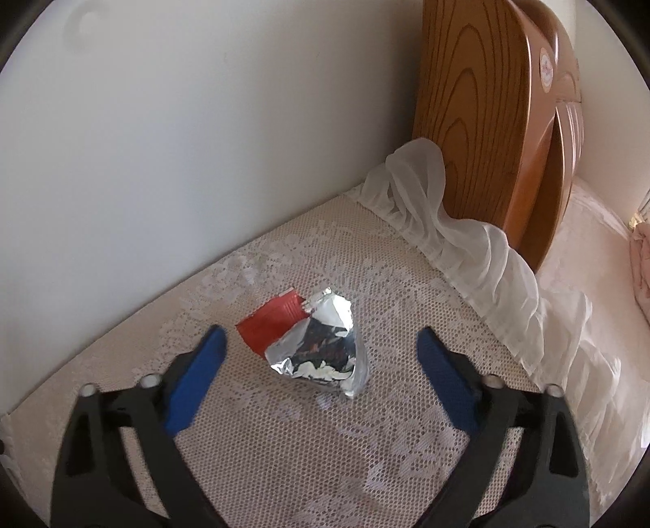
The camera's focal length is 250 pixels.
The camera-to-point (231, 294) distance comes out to 15.7 cm.
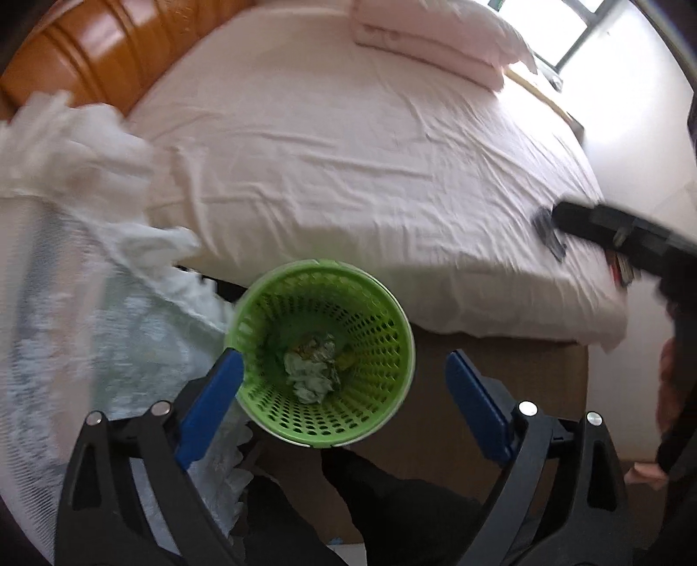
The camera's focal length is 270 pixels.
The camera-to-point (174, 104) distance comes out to 46.7 cm.
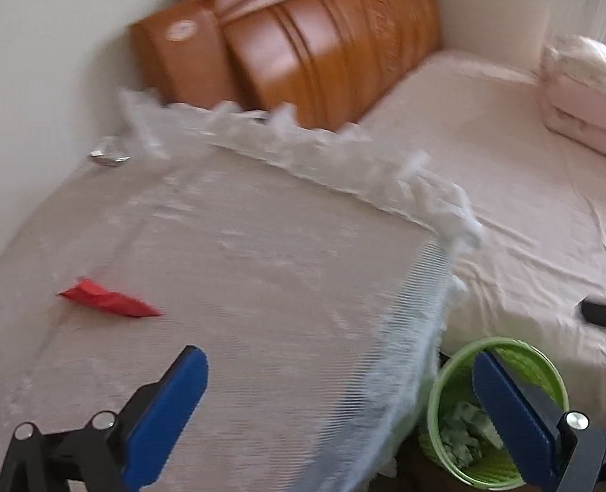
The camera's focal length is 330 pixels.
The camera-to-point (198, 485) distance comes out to 18.6 cm.
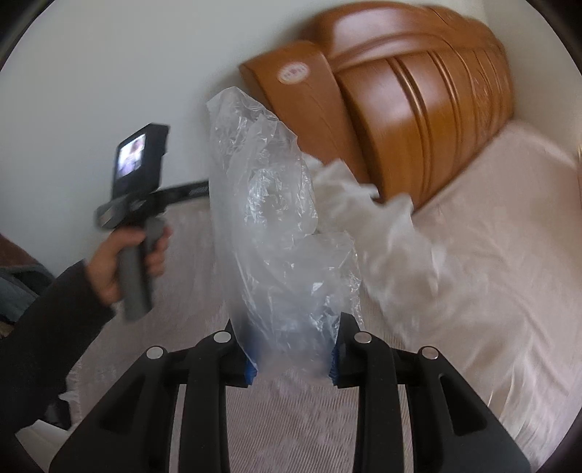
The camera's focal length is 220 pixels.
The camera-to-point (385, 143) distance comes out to 38.9 cm.
